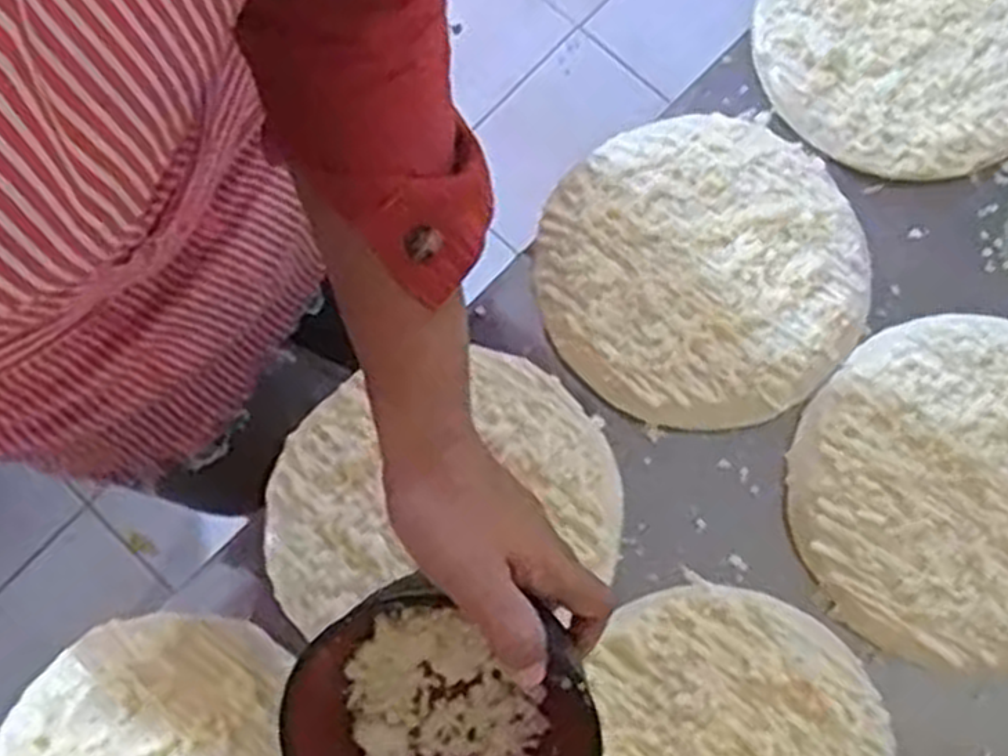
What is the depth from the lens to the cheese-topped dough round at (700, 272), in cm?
66.0
